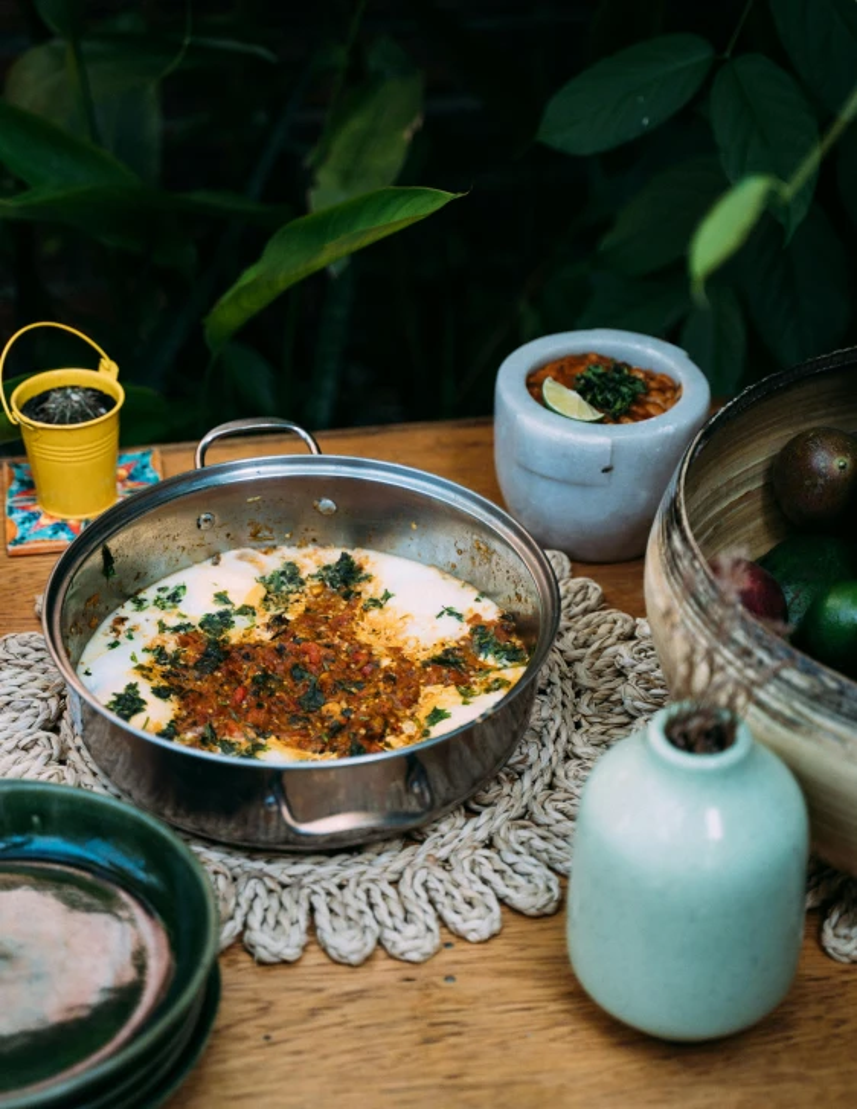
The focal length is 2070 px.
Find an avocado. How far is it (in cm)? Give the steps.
Pixel: (808, 569)
Opposite edges: (781, 588), (848, 542)
Size in pixels = √((848 - 781)² + (588 - 542)²) = 81 px
True size ≈ 4.5 cm
Distance = focal length · true size / size in pixels = 2070 · 4.5 / 81 = 115.0 cm
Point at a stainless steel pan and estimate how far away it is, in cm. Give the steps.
Pixel: (322, 520)
Opposite edges: (48, 635), (555, 630)
Size in pixels = √((555 - 48)² + (635 - 630)²) = 507 px
True size ≈ 29.4 cm
Distance = focal length · true size / size in pixels = 2070 · 29.4 / 507 = 120.0 cm
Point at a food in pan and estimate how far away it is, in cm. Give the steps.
Pixel: (304, 653)
Opposite edges: (81, 659), (523, 647)
Size in pixels = √((523 - 81)² + (659 - 647)²) = 442 px
True size ≈ 25.7 cm
Distance = focal length · true size / size in pixels = 2070 · 25.7 / 442 = 120.4 cm
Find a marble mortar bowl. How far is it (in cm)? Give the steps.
Pixel: (595, 456)
Opposite edges: (555, 545), (635, 334)
Size in pixels = √((635 - 555)² + (545 - 334)²) = 226 px
True size ≈ 13.9 cm
Distance = focal length · true size / size in pixels = 2070 · 13.9 / 226 = 127.3 cm
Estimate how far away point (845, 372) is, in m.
1.208
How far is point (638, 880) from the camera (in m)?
0.937
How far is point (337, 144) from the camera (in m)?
1.520
